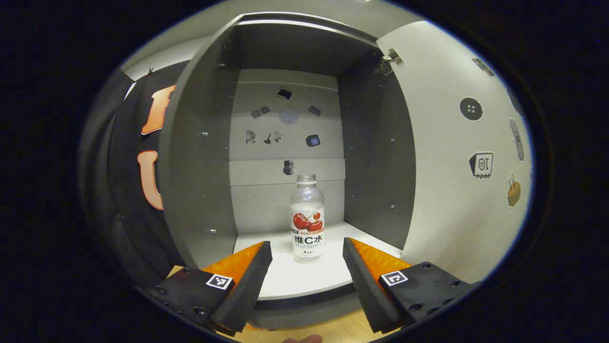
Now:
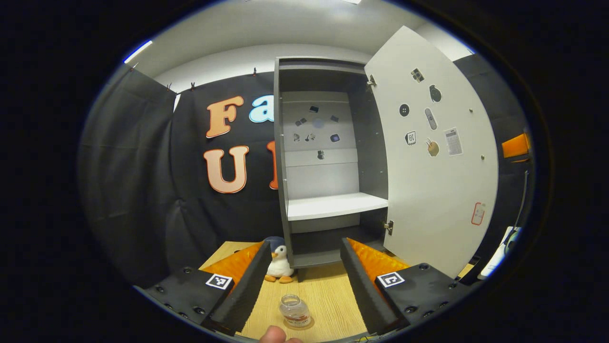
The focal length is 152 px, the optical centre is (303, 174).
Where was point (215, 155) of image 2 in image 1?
[149, 158]
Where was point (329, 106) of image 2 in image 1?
[309, 93]
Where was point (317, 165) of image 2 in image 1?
[282, 183]
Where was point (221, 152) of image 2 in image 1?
[154, 155]
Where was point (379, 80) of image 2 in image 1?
[408, 55]
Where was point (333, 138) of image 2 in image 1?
[310, 140]
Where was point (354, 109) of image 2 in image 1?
[347, 99]
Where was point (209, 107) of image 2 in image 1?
[154, 95]
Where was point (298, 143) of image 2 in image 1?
[253, 146]
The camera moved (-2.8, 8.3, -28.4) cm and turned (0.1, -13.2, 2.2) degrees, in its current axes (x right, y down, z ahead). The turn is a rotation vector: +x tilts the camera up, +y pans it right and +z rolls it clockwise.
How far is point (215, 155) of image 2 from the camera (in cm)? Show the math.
Match in image 1: (149, 158)
Lens distortion: too large to triangulate
Estimated depth: about 86.7 cm
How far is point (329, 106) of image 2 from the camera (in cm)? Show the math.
Match in image 1: (309, 93)
Lens distortion: too large to triangulate
Estimated depth: about 73.2 cm
